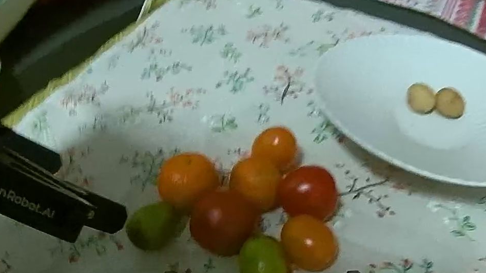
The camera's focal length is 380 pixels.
Prompt: Tell me the width of the smooth orange tomato @ column 311, row 247 in the real world. I need it in metres.
Response: Just about 0.037 metres.

Prompt: How wide do my fingers need to spread to hold the smooth red tomato @ column 306, row 189? I need it in metres.
Response: I'd put it at 0.038 metres.

